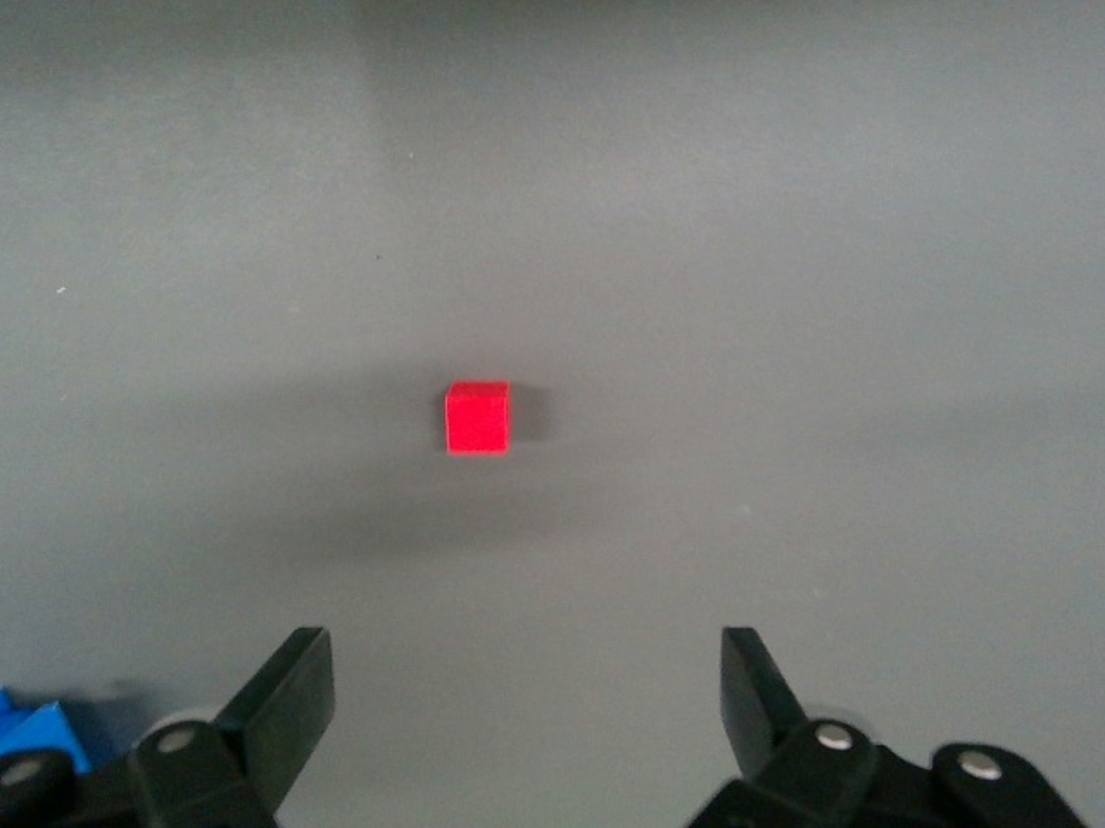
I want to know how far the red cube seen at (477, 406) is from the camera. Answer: approximately 39.2 cm
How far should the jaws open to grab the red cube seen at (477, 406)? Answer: approximately 3.7 cm
